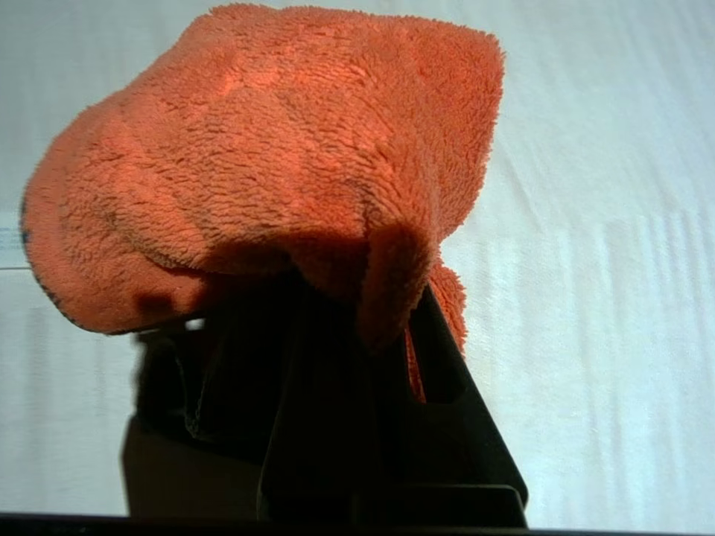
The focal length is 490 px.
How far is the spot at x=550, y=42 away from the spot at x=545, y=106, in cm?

Approx. 2.7 centimetres.

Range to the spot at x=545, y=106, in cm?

Approx. 19.2 centimetres.

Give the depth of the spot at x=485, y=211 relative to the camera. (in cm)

Approx. 18.2 centimetres.

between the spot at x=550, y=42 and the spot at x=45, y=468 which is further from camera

The spot at x=550, y=42.

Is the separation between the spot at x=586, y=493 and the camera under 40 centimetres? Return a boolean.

True

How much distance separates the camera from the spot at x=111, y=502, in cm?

Approx. 14.8 centimetres.

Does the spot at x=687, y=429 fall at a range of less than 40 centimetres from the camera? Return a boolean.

True

